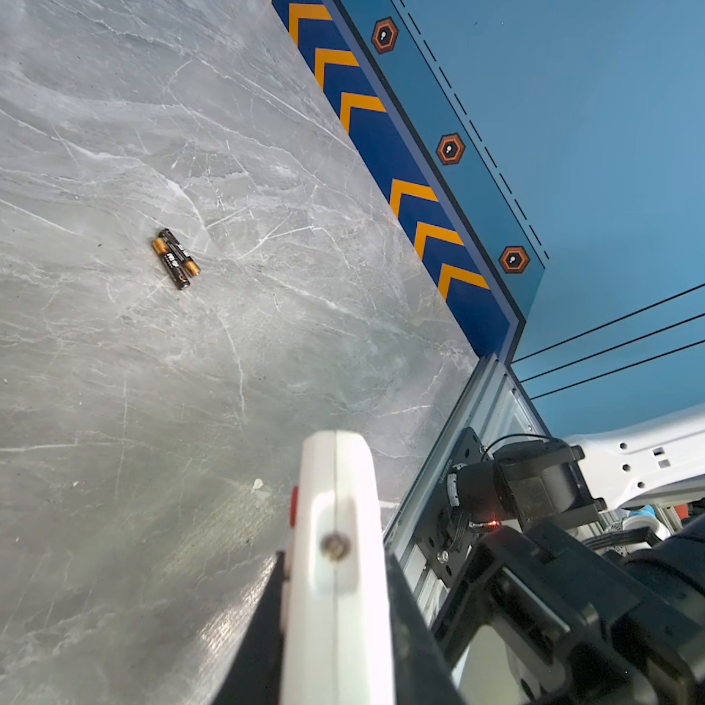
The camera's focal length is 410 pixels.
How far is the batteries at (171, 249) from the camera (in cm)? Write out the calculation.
Actual size ≈ 4.7 cm
Edge pixels: (160, 230), (189, 280)
Size in pixels = √((189 − 160)² + (280 − 230)²) = 58 px
Distance = focal length × actual size / size in pixels = 410 × 4.7 / 58 = 33.2 cm
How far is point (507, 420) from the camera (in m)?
0.673
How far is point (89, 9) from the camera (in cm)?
39.5
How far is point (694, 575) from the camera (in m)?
0.158
